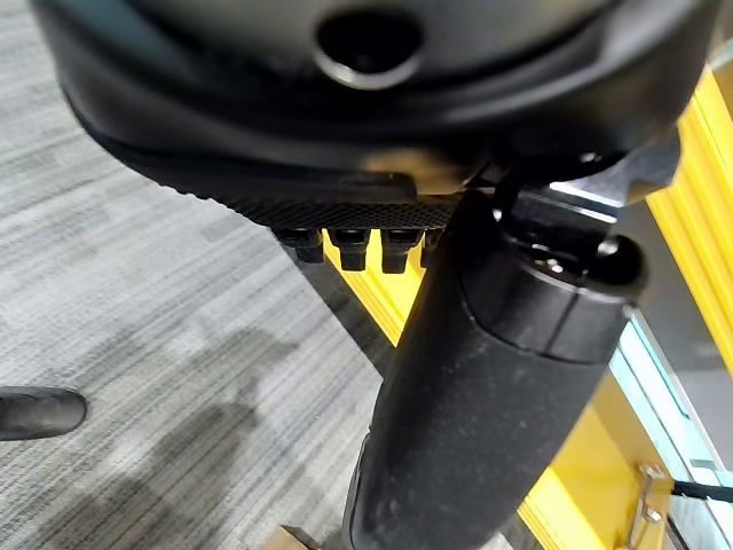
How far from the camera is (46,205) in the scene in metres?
0.500

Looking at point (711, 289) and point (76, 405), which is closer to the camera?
point (711, 289)

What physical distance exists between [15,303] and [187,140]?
62.0cm

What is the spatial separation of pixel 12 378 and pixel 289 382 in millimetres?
365

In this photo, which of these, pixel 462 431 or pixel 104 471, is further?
pixel 104 471

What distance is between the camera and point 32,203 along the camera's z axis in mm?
490

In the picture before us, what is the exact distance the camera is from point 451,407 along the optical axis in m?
0.062

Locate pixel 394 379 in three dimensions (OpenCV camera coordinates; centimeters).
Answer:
(0.2, 1.9, 7.2)

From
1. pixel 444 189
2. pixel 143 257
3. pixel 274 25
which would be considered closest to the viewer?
pixel 274 25

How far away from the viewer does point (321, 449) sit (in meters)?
0.624

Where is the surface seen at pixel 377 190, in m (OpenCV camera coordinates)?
(-0.001, -0.017, 0.059)

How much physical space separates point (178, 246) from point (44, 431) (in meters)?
0.306

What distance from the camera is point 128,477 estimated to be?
18.57 inches

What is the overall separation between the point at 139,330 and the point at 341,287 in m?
0.356

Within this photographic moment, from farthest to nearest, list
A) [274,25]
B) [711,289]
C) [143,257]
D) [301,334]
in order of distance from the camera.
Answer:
[301,334], [143,257], [711,289], [274,25]

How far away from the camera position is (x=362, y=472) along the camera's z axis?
79 mm

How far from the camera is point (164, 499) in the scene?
0.486 meters

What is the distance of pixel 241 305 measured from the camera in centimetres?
60.9

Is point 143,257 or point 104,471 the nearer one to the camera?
point 104,471

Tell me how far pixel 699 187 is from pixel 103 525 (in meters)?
0.726

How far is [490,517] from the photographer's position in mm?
72

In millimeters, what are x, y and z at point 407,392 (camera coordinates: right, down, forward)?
(4, 20, 67)

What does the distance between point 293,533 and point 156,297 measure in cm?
44.4
